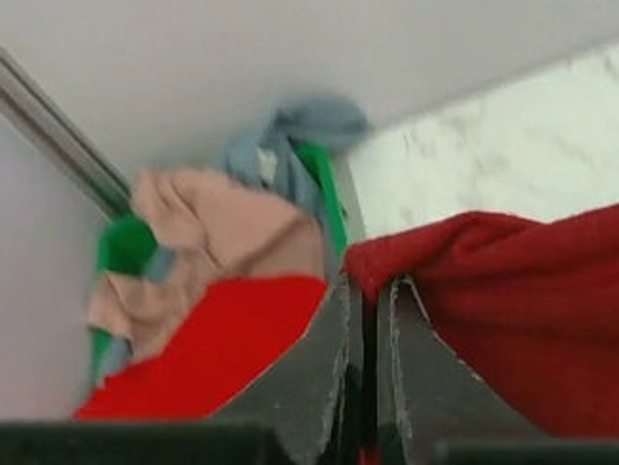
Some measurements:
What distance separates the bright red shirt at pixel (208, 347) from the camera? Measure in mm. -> It's roughly 574 millimeters from the lens.
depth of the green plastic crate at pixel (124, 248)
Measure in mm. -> About 752 millimeters from the camera.
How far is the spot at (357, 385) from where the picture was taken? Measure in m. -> Around 0.093 meters.
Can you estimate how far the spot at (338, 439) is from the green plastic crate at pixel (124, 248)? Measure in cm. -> My estimate is 70.3 centimeters.
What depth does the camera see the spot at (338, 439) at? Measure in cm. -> Depth: 7.3 centimeters.
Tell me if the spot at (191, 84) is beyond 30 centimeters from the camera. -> yes
